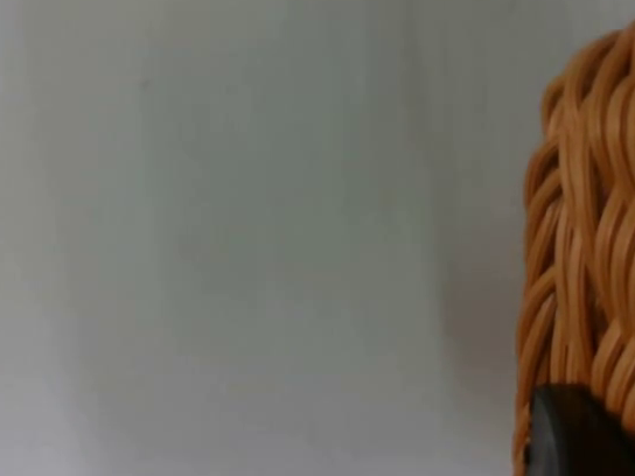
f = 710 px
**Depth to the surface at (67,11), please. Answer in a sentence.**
The distance from the camera to the surface at (67,11) comes out to 0.192 m.

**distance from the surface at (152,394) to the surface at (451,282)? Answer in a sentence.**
The distance from the surface at (152,394) to the surface at (451,282) is 0.107 m.

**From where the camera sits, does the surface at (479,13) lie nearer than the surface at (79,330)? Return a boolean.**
false

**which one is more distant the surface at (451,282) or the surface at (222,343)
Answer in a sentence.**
Comparing the surface at (451,282) with the surface at (222,343), the object at greater depth is the surface at (451,282).

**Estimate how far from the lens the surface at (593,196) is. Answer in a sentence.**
The camera is separated from the surface at (593,196) by 0.123 m.

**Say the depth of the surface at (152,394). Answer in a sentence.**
The surface at (152,394) appears at a camera distance of 0.205 m.

